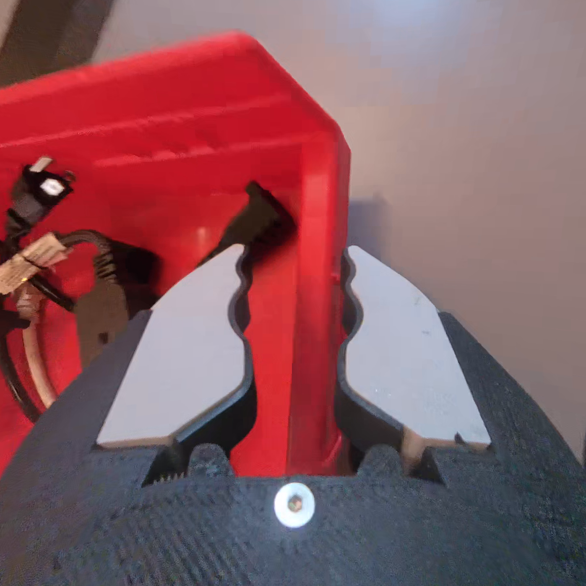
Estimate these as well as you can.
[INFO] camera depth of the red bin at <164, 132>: 6 inches
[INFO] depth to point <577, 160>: 6 inches
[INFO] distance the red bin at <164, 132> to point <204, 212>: 3 inches
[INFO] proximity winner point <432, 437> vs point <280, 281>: point <432, 437>
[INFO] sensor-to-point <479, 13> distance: 6 inches
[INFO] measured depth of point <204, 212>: 9 inches
